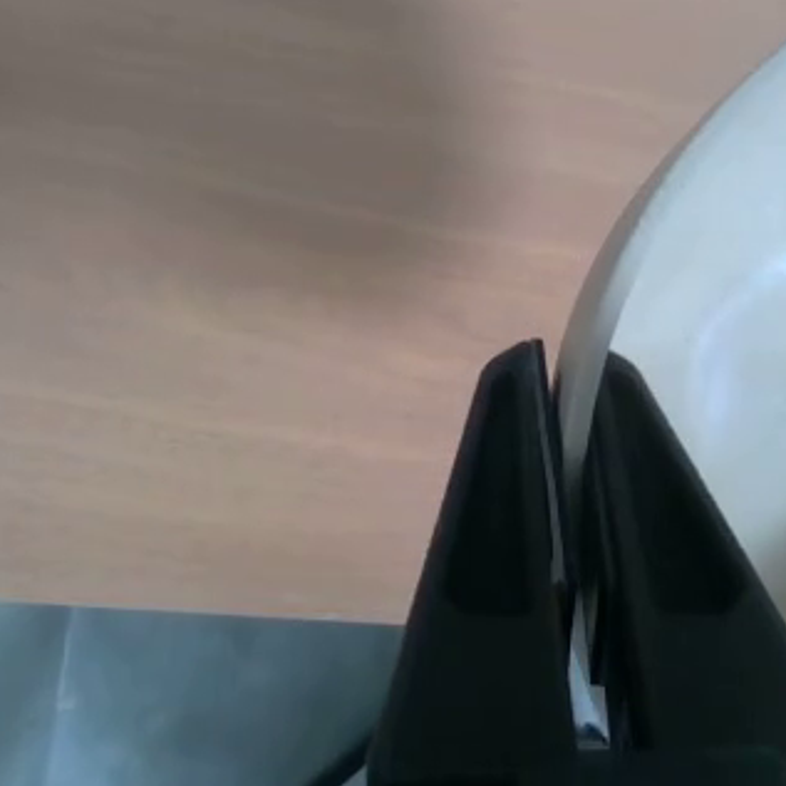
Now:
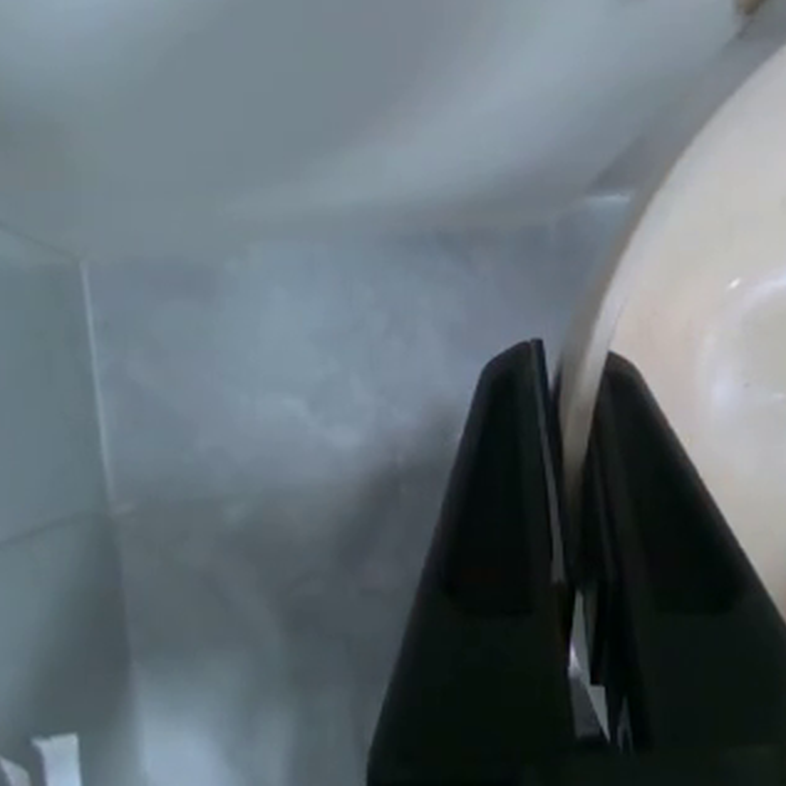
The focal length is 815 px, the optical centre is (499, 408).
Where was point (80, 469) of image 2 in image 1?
[31, 637]
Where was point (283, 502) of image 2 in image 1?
[193, 683]
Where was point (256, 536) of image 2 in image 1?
[162, 710]
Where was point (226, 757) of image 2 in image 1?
out of view
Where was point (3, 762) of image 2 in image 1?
out of view
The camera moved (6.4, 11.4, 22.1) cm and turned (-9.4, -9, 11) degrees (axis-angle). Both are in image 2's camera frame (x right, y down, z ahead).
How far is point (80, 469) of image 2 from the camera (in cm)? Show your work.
In image 1: (31, 637)
Lens distortion: small
Without the rotation = (31, 637) rotated by (9.4, 9, -11) degrees = (235, 552)
Shift in x = 235 - 80 = 155 px
Pixels from centre = 235 - 499 = -264 px
Depth = (focal length * move right - pixels from centre * move ahead) / shift = (815 * 6.4 - (-264) * 22.1) / 155 = (5216 - (-5834.4)) / 155 = 11050.4 / 155 = 71.3 cm
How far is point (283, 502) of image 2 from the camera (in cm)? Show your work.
In image 1: (193, 683)
Lens distortion: small
Without the rotation = (193, 683) rotated by (9.4, 9, -11) degrees = (382, 570)
Shift in x = 382 - 283 = 99 px
Pixels from centre = 382 - 499 = -117 px
Depth = (focal length * move right - pixels from centre * move ahead) / shift = (815 * 6.4 - (-117) * 22.1) / 99 = (5216 - (-2585.7)) / 99 = 7801.7 / 99 = 78.8 cm
